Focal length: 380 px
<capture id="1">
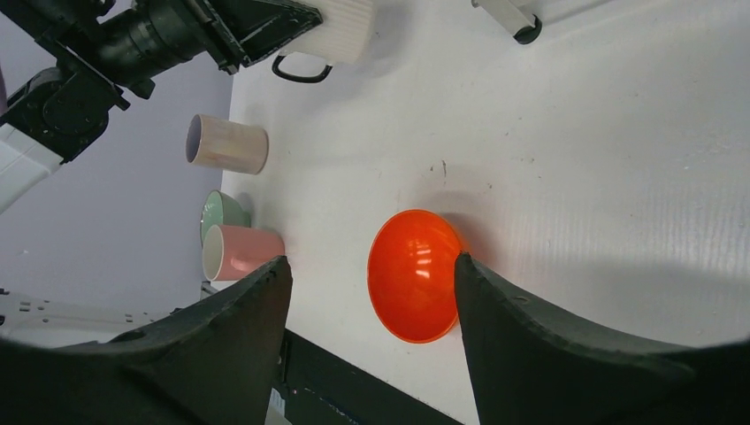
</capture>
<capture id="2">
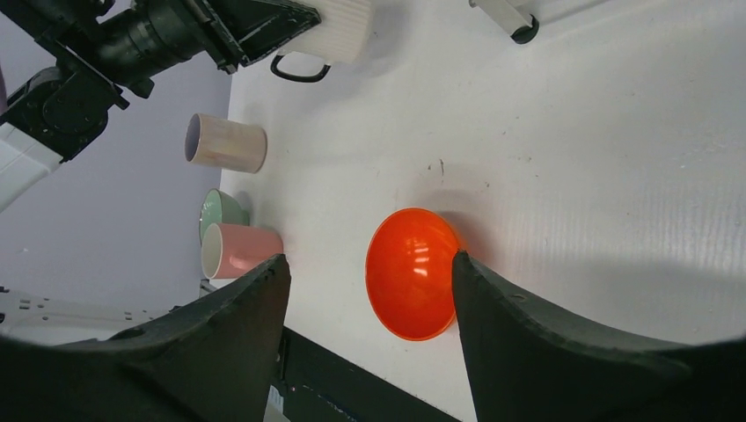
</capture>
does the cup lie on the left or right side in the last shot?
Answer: Left.
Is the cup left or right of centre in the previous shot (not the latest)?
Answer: Left.
